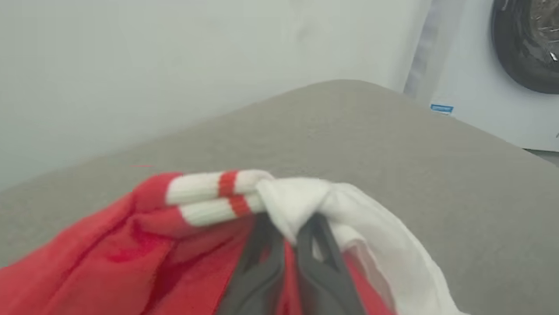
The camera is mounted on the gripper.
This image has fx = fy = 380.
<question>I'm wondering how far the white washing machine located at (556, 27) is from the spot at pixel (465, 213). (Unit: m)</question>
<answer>0.856 metres or so.</answer>
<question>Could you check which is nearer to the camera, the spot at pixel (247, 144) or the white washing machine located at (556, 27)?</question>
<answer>Should be the spot at pixel (247, 144).</answer>
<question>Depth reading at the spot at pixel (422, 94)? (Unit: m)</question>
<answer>1.149 metres.</answer>
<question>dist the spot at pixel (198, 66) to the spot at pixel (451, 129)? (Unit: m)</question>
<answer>Close to 0.384 metres.</answer>
